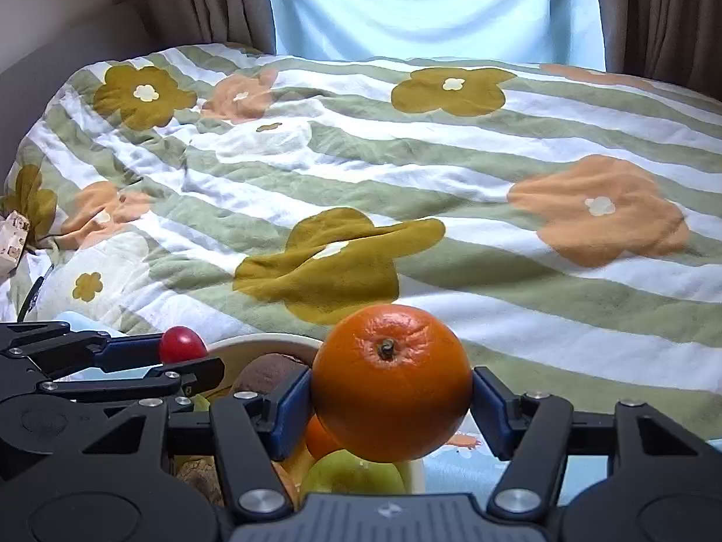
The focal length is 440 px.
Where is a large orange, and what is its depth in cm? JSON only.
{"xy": [390, 372], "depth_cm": 11.8}
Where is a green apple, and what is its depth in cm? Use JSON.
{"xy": [339, 472], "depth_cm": 16.8}
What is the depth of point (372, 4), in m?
1.24
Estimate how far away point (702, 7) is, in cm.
75.5
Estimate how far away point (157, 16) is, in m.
1.25
